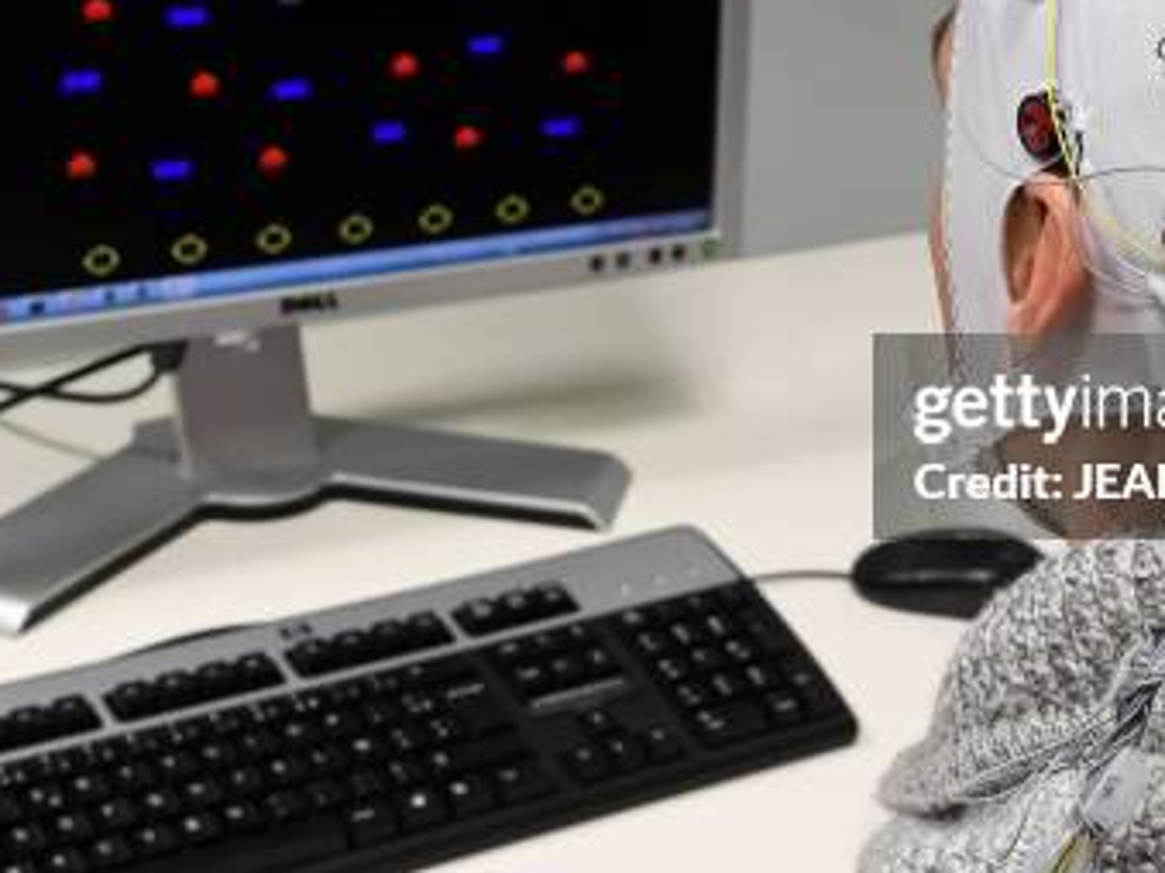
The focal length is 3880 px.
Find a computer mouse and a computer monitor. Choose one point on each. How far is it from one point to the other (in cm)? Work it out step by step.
Computer mouse: pixel (939, 568), depth ~ 167.0 cm
Computer monitor: pixel (242, 46), depth ~ 167.2 cm
Difference in the image plane ~ 37.5 cm
Depth difference = 167.2 - 167.0 = 0.2 cm
Distance = sqrt(difference in the image plane**2 + depth difference**2) = sqrt(37.5**2 + 0.2**2) = 37.5 cm
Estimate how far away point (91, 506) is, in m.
1.70
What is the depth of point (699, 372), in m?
1.89
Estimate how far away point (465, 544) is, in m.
1.71
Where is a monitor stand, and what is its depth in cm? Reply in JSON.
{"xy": [245, 472], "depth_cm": 173.5}
